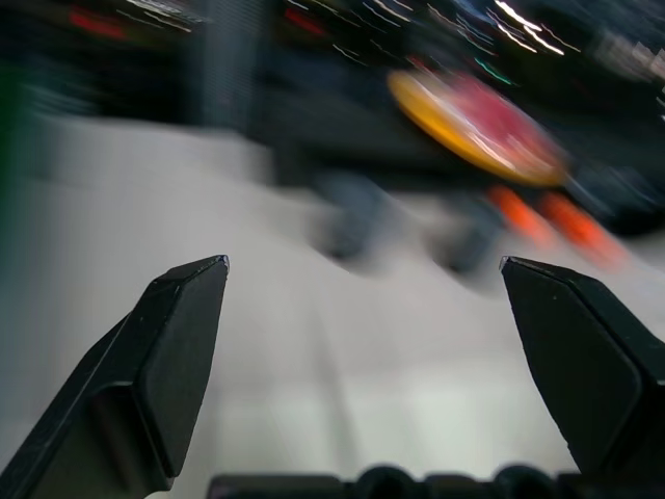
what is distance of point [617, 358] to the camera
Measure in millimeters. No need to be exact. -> 64 mm
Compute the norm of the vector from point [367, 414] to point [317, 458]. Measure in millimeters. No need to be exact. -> 39 mm
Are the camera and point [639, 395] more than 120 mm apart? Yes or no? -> no
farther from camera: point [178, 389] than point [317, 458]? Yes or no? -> no
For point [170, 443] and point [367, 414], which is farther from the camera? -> point [367, 414]
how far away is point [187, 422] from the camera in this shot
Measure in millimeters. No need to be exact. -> 75 mm
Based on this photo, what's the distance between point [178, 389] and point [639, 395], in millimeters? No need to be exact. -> 73 mm
